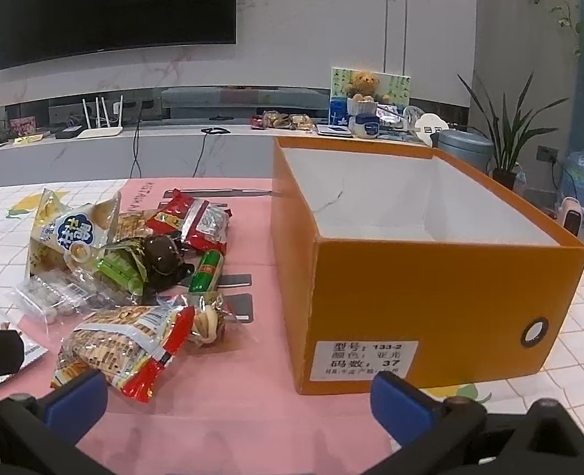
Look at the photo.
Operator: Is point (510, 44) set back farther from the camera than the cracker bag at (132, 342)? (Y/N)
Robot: Y
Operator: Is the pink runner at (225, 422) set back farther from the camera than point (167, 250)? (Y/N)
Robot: N
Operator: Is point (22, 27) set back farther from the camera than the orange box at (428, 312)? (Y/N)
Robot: Y
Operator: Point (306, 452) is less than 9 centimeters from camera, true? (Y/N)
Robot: N
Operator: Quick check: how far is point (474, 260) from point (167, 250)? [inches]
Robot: About 10.0 inches
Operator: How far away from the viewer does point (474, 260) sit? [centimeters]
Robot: About 20.9 centimeters
